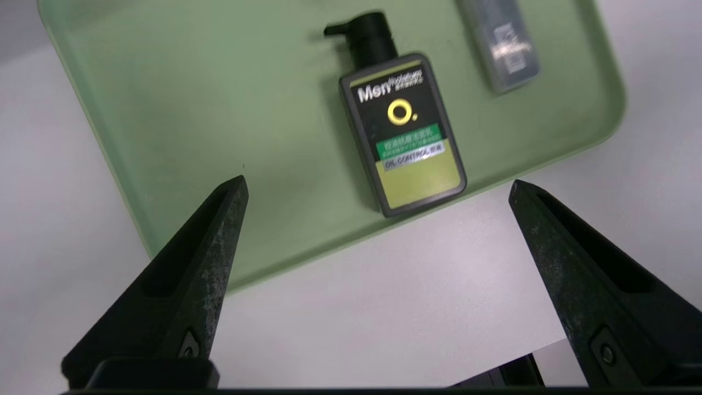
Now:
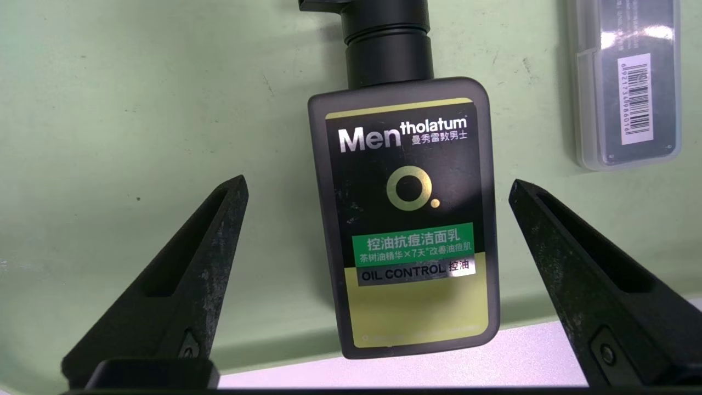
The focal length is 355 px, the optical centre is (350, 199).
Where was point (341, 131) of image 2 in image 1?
[359, 91]
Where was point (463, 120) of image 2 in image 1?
[419, 73]
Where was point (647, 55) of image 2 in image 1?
[509, 24]
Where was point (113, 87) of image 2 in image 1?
[222, 103]
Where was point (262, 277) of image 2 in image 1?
[326, 198]
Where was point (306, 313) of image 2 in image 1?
[356, 215]
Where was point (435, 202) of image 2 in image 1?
[415, 116]
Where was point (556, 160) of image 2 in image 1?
[480, 92]
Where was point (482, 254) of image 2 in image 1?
[447, 139]
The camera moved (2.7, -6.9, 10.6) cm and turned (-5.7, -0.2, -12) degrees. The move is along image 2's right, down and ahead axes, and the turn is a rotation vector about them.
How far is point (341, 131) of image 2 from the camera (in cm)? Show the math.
In image 1: (359, 91)
Lens distortion: small
Without the rotation = (359, 91) rotated by (5.7, 0.2, 12) degrees = (387, 56)
Disparity in y = 56 - 131 = -75 px
Pixels from centre = 56 - 199 = -143 px
Depth = (focal length * move down - pixels from centre * move ahead) / disparity = (355 * (-6.9) - (-143) * 10.6) / (-75) = (-2449.5 - (-1515.8)) / (-75) = -933.7 / (-75) = 12.4 cm
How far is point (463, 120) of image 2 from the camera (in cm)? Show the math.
In image 1: (419, 73)
Lens distortion: small
Without the rotation = (419, 73) rotated by (5.7, 0.2, 12) degrees = (453, 50)
Disparity in y = 50 - 120 = -70 px
Pixels from centre = 50 - 199 = -149 px
Depth = (focal length * move down - pixels from centre * move ahead) / disparity = (355 * (-6.9) - (-149) * 10.6) / (-70) = (-2449.5 - (-1579.4)) / (-70) = -870.1 / (-70) = 12.4 cm
